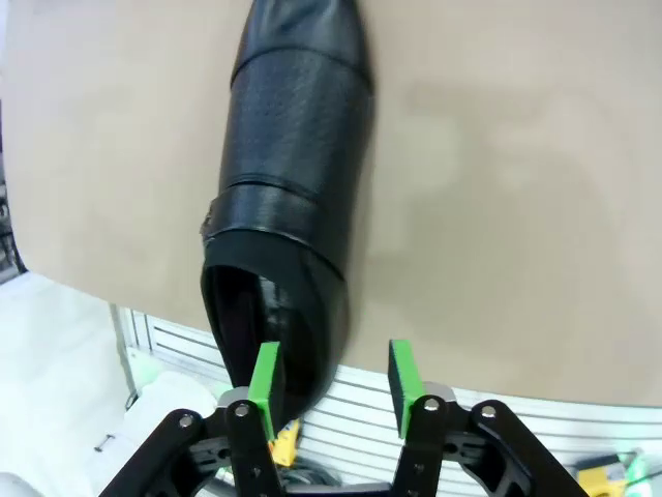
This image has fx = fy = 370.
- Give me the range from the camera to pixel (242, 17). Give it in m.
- 0.209 m
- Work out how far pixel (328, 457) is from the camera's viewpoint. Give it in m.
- 0.519 m
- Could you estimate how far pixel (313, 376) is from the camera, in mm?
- 199 mm
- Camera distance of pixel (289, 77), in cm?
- 17.0 cm
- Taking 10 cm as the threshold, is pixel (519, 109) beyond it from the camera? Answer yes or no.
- yes
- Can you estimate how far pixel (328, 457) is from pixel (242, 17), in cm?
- 56.1 cm
